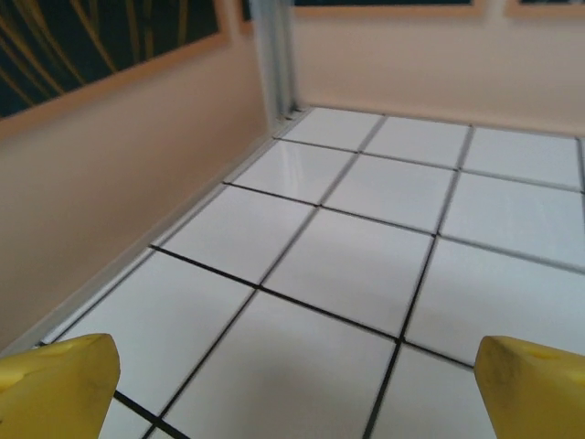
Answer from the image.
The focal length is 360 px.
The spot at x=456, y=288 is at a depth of 9.3 inches.
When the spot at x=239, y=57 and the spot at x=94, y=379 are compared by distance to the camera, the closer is the spot at x=94, y=379.
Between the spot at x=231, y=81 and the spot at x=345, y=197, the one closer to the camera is the spot at x=345, y=197.
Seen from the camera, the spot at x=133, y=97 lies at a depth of 13.1 inches.
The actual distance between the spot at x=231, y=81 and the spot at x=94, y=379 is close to 16.6 inches.
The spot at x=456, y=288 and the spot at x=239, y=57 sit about 14.7 inches from each other.
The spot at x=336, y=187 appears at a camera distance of 13.4 inches.
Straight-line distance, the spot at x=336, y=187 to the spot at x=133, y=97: 8.1 inches.
